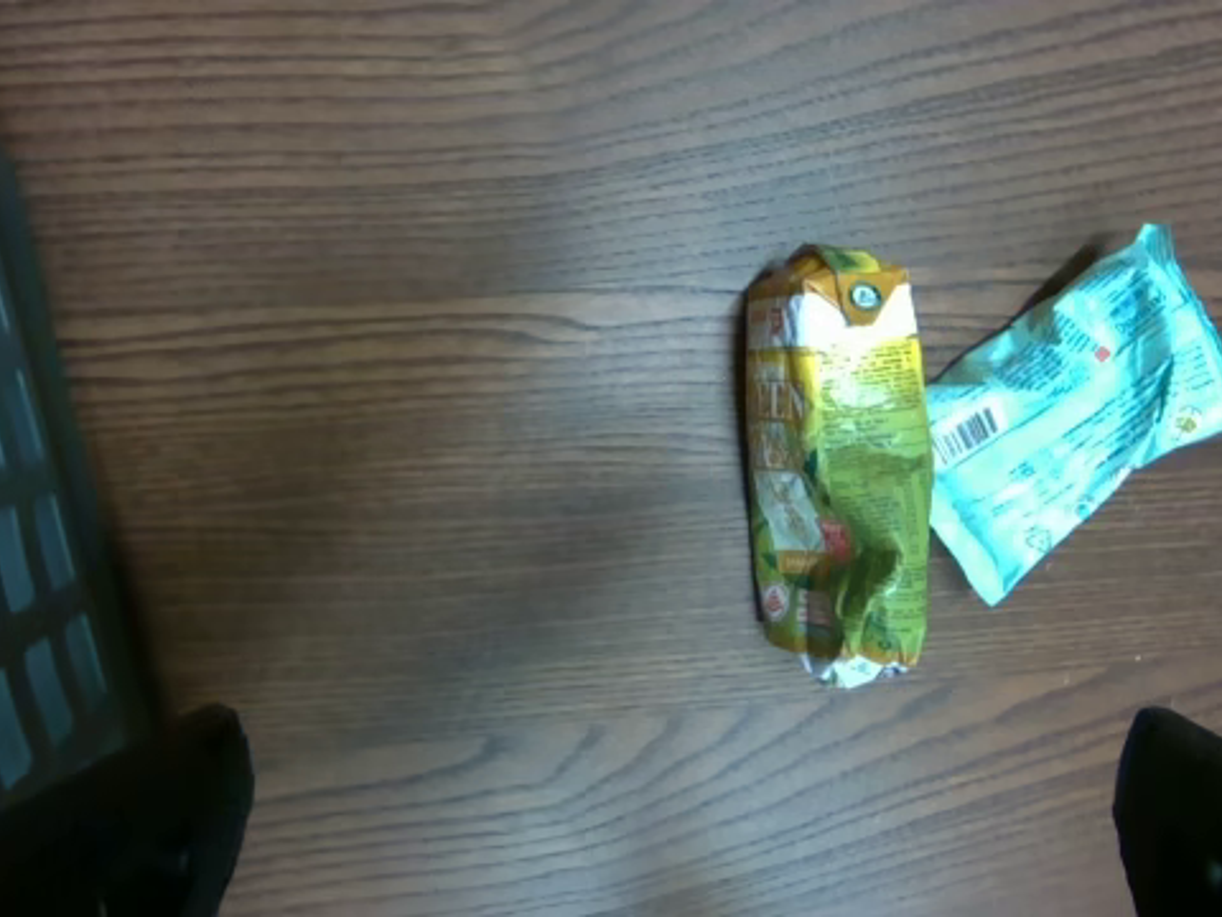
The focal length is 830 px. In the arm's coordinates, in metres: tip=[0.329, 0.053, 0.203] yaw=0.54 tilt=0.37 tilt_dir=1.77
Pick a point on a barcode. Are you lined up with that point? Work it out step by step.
Barcode: pixel (976, 431)
Going straight down, the gripper lands at: (595, 489)
Offset right in the picture ≈ 0.135 m
Offset up in the picture ≈ 0.023 m
Picture right, in the arm's axes = (cos(yaw), sin(yaw)) = (cos(0.54), sin(0.54)) = (0.858, 0.514)
Picture up, in the arm's axes = (-sin(yaw), cos(yaw)) = (-0.514, 0.858)
Move = offset right × picture right + offset up × picture up = 0.135 × (0.858, 0.514) + 0.023 × (-0.514, 0.858) = (0.104, 0.089) m
New position = tip + move = (0.329, 0.053) + (0.104, 0.089) = (0.433, 0.142) m
Distance to move = √(0.104² + 0.089²) = 0.137 m
Lined up (within 0.02 m)? 0.137 ≥ 0.02, so no
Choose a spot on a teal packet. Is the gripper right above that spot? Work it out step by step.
Teal packet: pixel (1101, 385)
Going straight down, the gripper lands at: (595, 489)
Offset right in the picture ≈ 0.180 m
Offset up in the picture ≈ 0.039 m
Picture right, in the arm's axes = (cos(yaw), sin(yaw)) = (cos(0.54), sin(0.54)) = (0.858, 0.514)
Picture up, in the arm's axes = (-sin(yaw), cos(yaw)) = (-0.514, 0.858)
Move = offset right × picture right + offset up × picture up = 0.180 × (0.858, 0.514) + 0.039 × (-0.514, 0.858) = (0.134, 0.126) m
New position = tip + move = (0.329, 0.053) + (0.134, 0.126) = (0.463, 0.179) m
Distance to move = √(0.134² + 0.126²) = 0.184 m
Lined up (within 0.02 m)? 0.184 ≥ 0.02, so no
